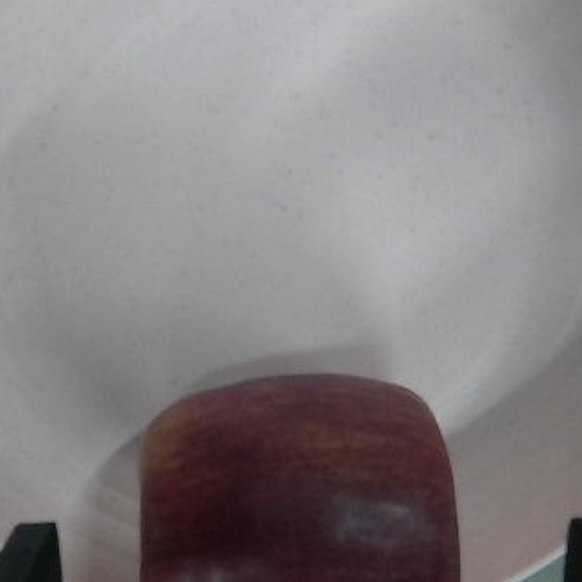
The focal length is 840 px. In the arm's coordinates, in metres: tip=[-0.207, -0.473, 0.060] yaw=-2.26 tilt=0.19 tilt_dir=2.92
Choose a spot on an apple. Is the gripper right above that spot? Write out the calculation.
Apple: at (298, 572)
Spot straight below the gripper: (309, 547)
Offset right in the picture ≈ -0.003 m
Offset up in the picture ≈ 0.001 m
Picture right, in the arm's axes = (cos(yaw), sin(yaw)) = (cos(-2.26), sin(-2.26)) = (-0.636, -0.772)
Picture up, in the arm's axes = (-sin(yaw), cos(yaw)) = (0.772, -0.636)
Move = offset right × picture right + offset up × picture up = -0.003 × (-0.636, -0.772) + 0.001 × (0.772, -0.636) = (0.003, 0.002) m
New position = tip + move = (-0.207, -0.473) + (0.003, 0.002) = (-0.204, -0.471) m
Distance to move = √(0.003² + 0.002²) = 0.004 m
Lined up (within 0.02 m)? 0.004 < 0.02, so yes
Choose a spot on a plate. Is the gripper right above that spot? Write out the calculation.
Plate: at (289, 187)
Spot straight below the gripper: (309, 547)
Offset right in the picture ≈ 0.003 m
Offset up in the picture ≈ 0.057 m
Picture right, in the arm's axes = (cos(yaw), sin(yaw)) = (cos(-2.26), sin(-2.26)) = (-0.636, -0.772)
Picture up, in the arm's axes = (-sin(yaw), cos(yaw)) = (0.772, -0.636)
Move = offset right × picture right + offset up × picture up = 0.003 × (-0.636, -0.772) + 0.057 × (0.772, -0.636) = (0.042, -0.039) m
New position = tip + move = (-0.207, -0.473) + (0.042, -0.039) = (-0.165, -0.512) m
Distance to move = √(0.042² + (-0.039)²) = 0.057 m
Lined up (within 0.02 m)? 0.057 ≥ 0.02, so no
